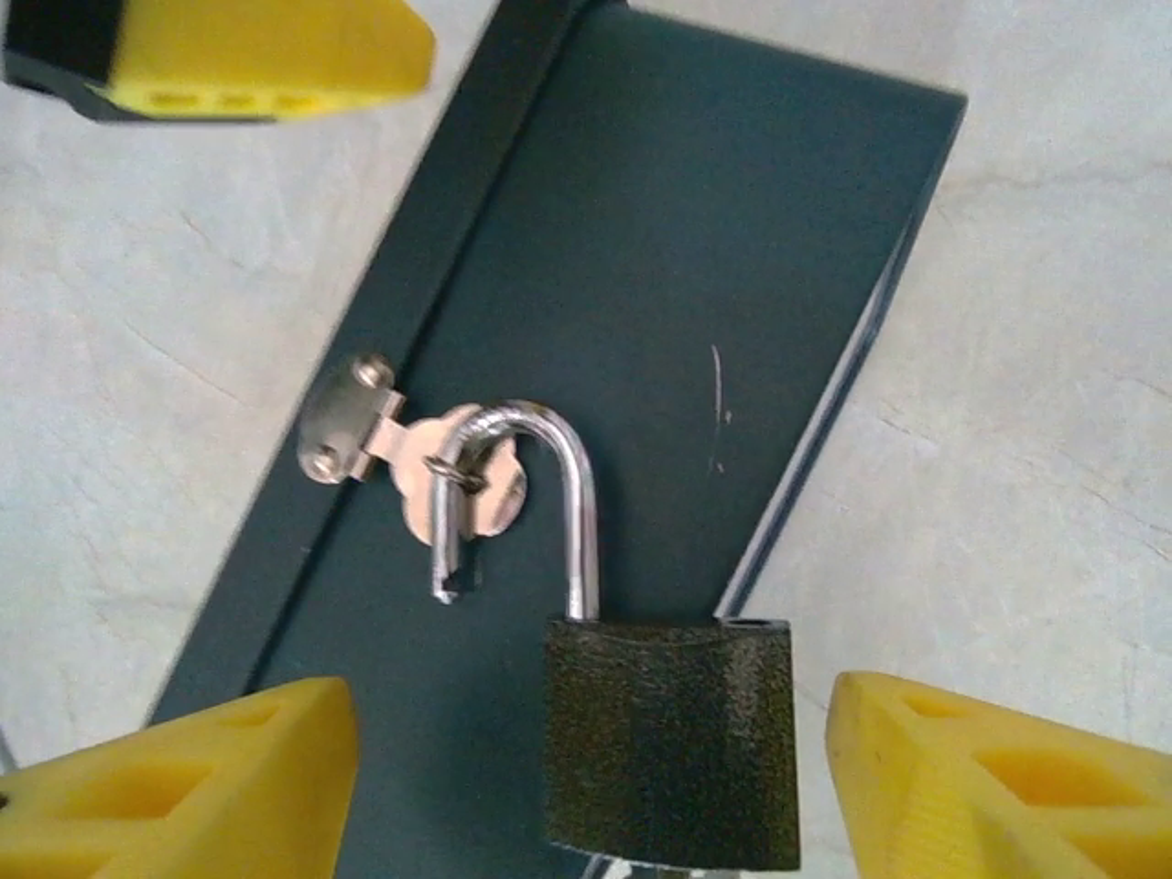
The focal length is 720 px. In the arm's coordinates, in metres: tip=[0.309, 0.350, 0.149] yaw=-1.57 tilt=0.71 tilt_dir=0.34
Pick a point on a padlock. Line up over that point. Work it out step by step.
Padlock: pixel (669, 718)
Going straight down, the gripper lands at: (588, 713)
Offset right in the image ≈ 0.011 m
Offset up in the image ≈ 0.000 m
Image right, in the arm's axes = (cos(yaw), sin(yaw)) = (cos(-1.57), sin(-1.57)) = (0.001, -1.000)
Image up, in the arm's axes = (-sin(yaw), cos(yaw)) = (1.000, 0.001)
Move = offset right × image right + offset up × image up = 0.011 × (0.001, -1.000) + 0.000 × (1.000, 0.001) = (0.000, -0.011) m
Goal = tip + move = (0.309, 0.350) + (0.000, -0.011) = (0.309, 0.339) m
Length of the move = √(0.000² + (-0.011)²) = 0.011 m
Lined up before moving (within 0.02 m)? 0.011 < 0.02, so yes
